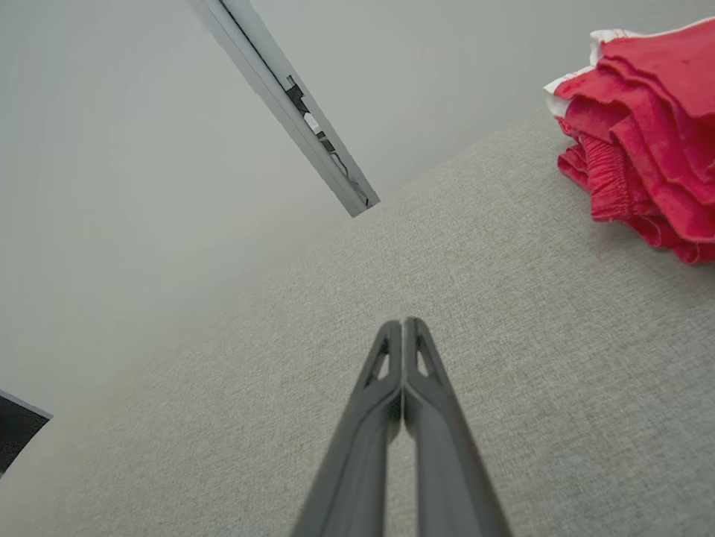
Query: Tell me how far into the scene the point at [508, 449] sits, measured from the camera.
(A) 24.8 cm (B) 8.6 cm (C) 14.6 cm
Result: (C)
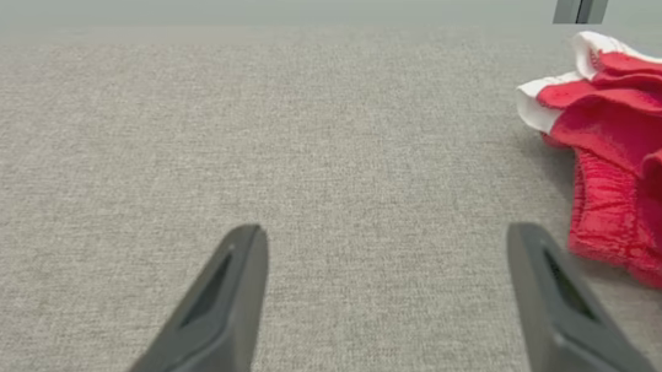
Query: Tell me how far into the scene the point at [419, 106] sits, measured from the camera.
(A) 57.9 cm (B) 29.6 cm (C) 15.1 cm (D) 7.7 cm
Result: (B)
